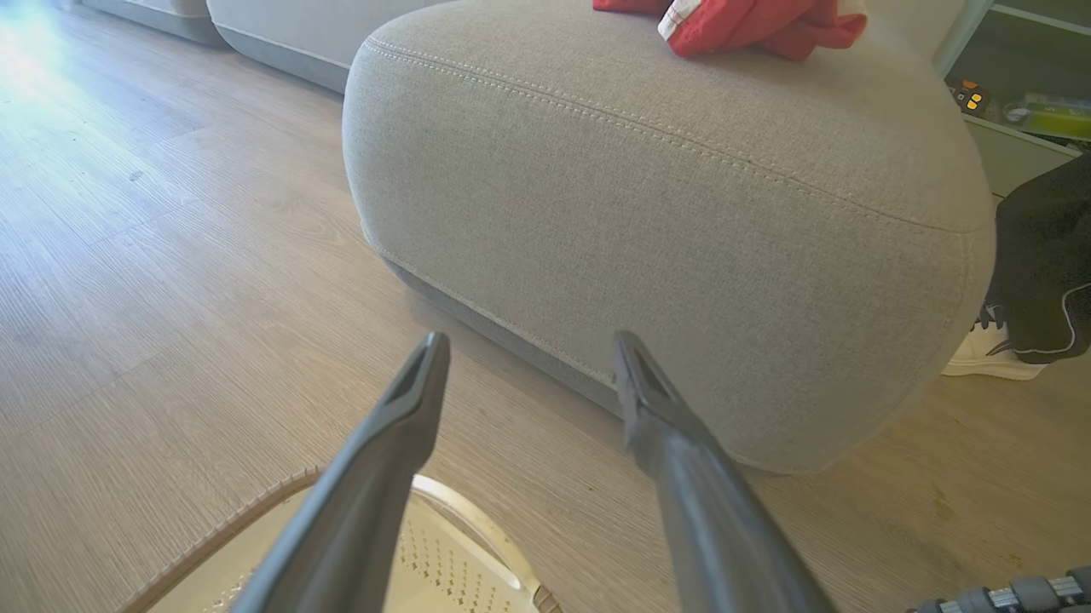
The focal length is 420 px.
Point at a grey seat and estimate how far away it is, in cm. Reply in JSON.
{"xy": [682, 212], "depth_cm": 27.2}
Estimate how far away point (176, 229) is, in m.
0.673
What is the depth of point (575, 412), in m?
0.506
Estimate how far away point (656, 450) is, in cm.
7.9
